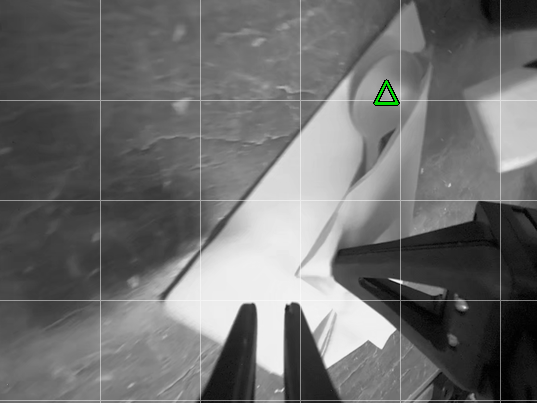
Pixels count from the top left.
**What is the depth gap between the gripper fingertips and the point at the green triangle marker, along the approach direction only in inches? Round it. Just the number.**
3

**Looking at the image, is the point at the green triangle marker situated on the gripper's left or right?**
right

